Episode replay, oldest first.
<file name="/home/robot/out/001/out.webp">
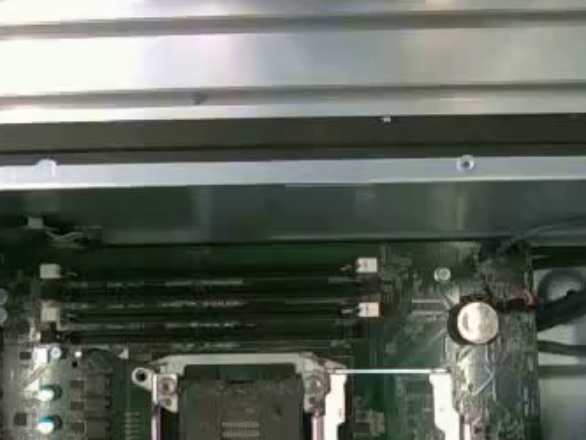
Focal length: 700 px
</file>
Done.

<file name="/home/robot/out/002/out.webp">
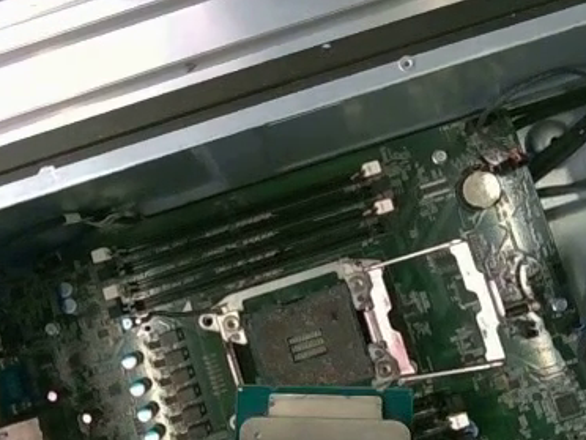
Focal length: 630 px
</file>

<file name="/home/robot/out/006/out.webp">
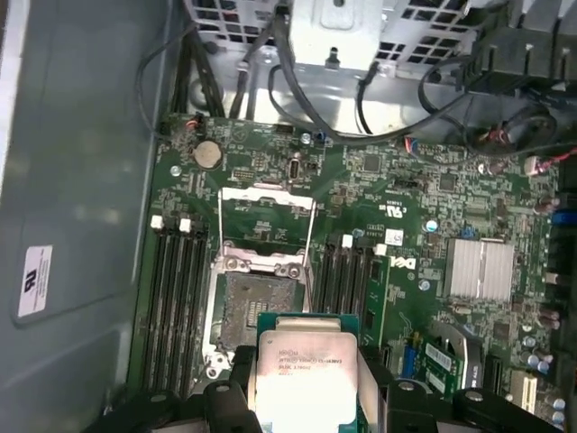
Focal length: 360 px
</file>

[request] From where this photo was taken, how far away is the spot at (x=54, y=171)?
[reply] About 154 millimeters
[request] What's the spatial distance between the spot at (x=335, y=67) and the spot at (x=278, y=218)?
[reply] About 116 millimeters
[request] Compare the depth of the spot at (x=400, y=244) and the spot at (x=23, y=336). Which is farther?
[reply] The spot at (x=400, y=244)
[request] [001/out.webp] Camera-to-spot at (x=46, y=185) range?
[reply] About 188 millimeters
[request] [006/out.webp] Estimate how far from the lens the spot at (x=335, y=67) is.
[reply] About 191 millimeters
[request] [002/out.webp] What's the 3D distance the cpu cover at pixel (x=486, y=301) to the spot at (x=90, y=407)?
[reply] About 210 millimeters
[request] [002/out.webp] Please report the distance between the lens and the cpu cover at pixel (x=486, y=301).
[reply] About 287 millimeters
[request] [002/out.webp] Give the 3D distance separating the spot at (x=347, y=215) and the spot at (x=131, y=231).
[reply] About 116 millimeters
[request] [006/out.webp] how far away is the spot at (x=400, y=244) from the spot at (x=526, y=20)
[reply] About 155 millimeters
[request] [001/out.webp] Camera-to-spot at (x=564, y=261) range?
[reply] About 371 millimeters
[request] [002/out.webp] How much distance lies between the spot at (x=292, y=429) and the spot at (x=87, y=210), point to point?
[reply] About 186 millimeters
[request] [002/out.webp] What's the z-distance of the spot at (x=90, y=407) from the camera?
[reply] About 329 millimeters
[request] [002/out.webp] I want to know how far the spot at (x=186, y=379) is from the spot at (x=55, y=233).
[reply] About 100 millimeters
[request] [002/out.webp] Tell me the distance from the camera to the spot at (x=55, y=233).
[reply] About 311 millimeters
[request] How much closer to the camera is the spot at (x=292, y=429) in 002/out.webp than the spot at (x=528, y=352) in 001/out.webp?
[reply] 193 millimeters
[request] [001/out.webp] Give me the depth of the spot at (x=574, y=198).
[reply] About 280 millimeters
